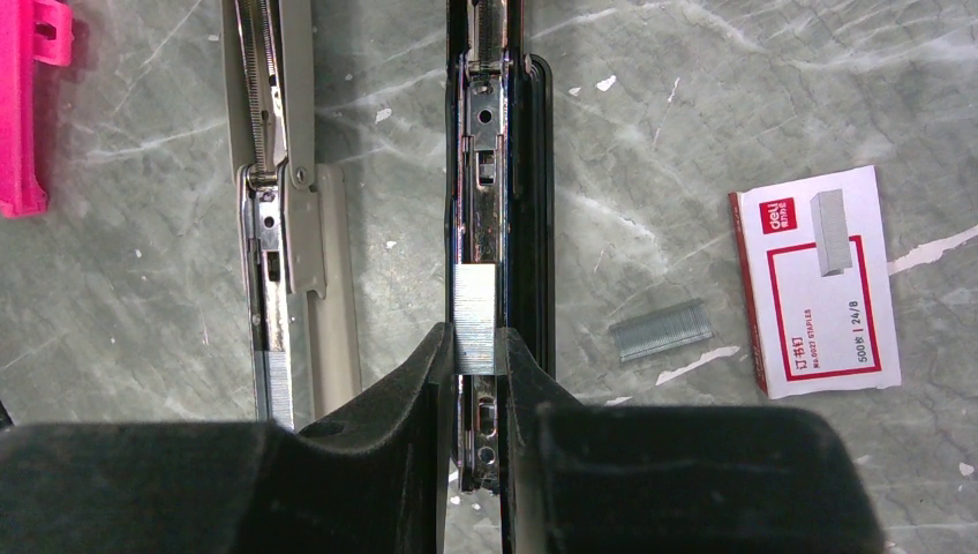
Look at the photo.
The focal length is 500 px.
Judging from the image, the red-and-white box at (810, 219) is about 6.6 cm long.
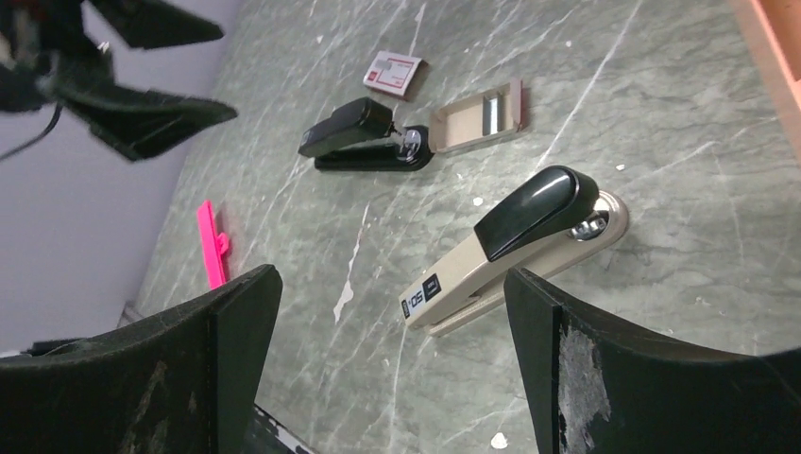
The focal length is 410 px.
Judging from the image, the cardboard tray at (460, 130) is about 7.9 cm long.
